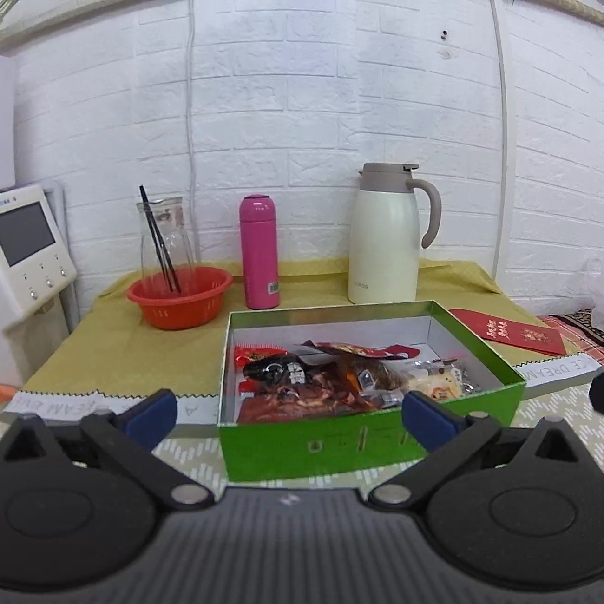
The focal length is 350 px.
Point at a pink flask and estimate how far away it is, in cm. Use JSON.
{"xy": [257, 208], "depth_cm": 54.9}
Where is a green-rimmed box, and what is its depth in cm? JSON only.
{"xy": [306, 447], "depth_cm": 25.1}
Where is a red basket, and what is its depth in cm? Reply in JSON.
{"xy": [187, 311], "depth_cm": 51.2}
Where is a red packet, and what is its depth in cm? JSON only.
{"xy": [492, 328], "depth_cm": 50.3}
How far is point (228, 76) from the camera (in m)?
0.53
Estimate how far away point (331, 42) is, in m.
0.51
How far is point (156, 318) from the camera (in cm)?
51.8
